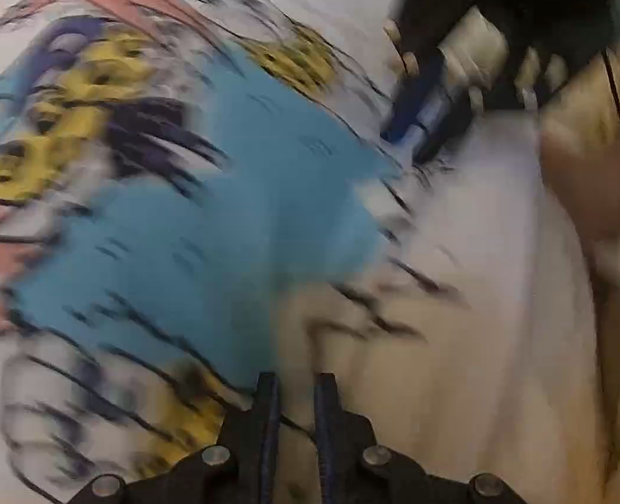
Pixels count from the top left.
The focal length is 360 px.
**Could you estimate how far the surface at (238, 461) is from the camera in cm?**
7.4 centimeters

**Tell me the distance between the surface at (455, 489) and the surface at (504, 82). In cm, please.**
21.6 centimeters

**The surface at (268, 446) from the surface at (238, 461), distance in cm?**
1.0 centimeters

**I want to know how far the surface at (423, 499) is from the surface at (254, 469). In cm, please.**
3.9 centimeters

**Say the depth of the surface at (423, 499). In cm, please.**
6.0 centimeters

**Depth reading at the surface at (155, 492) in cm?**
6.3 centimeters

